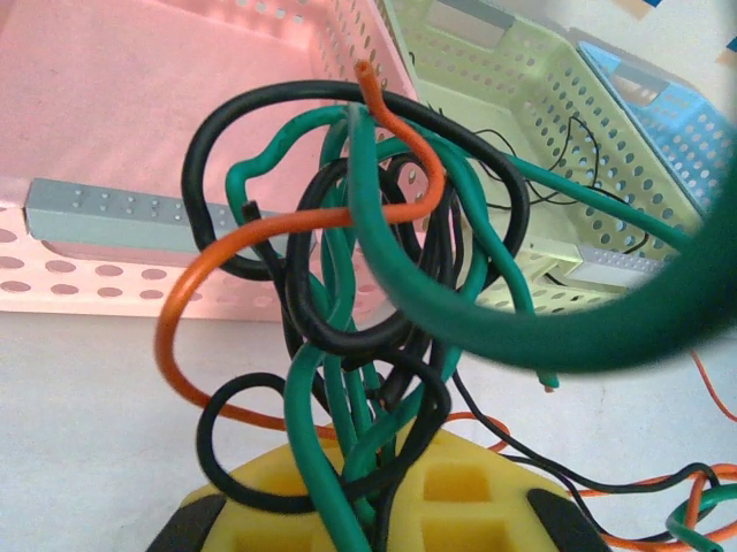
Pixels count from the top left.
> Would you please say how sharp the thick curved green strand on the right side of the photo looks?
Blurry and out of focus
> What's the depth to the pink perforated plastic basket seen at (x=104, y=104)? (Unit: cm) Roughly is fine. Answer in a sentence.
Its depth is about 25 cm.
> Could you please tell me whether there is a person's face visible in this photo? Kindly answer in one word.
No
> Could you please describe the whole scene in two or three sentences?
A tangled bundle of green, black and orange wires or cables is held up close to the camera, above yellow gripper-like parts at the bottom edge. Behind it, pink, pale green and blue perforated plastic baskets sit on a light-coloured surface. More wires lie on the surface at the lower right, and a thin dark wire is in the green basket.
